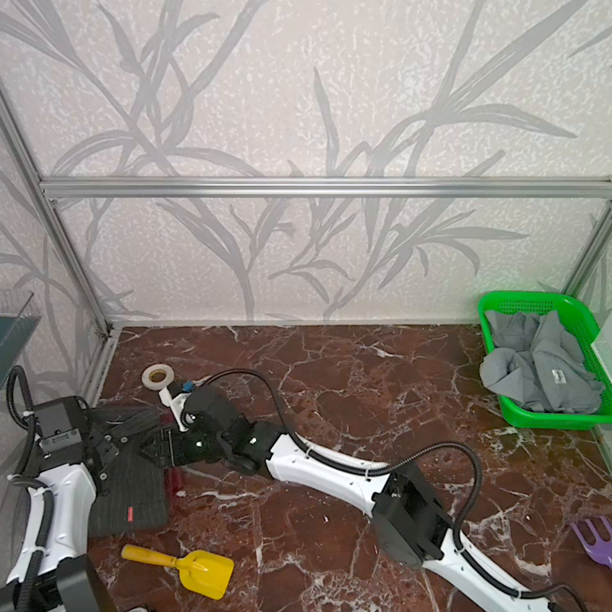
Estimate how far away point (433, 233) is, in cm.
108.7
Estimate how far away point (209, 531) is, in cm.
89.8
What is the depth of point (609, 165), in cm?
95.9
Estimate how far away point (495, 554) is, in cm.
87.1
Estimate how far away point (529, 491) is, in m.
0.950
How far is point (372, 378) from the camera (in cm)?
113.9
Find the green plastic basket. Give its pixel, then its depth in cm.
(546, 369), 104.8 cm
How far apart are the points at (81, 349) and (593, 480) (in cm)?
122.2
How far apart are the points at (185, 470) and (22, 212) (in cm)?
61.4
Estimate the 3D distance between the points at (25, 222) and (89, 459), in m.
0.610
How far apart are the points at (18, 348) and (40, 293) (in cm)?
30.9
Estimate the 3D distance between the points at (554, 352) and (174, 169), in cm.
89.8
